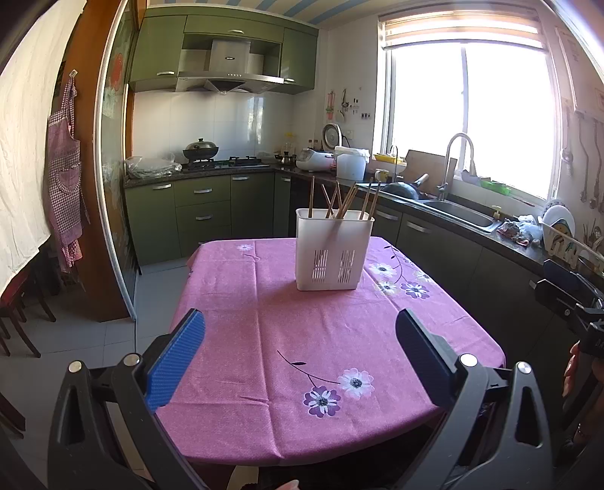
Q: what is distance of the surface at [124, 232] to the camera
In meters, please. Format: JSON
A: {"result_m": 1.34}
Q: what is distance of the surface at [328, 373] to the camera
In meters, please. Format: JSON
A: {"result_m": 0.29}
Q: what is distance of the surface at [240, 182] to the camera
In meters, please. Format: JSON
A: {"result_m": 1.83}
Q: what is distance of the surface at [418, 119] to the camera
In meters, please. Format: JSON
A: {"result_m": 1.39}
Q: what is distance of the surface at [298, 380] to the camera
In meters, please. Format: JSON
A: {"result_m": 0.28}
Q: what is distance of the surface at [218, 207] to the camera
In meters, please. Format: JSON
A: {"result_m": 1.81}
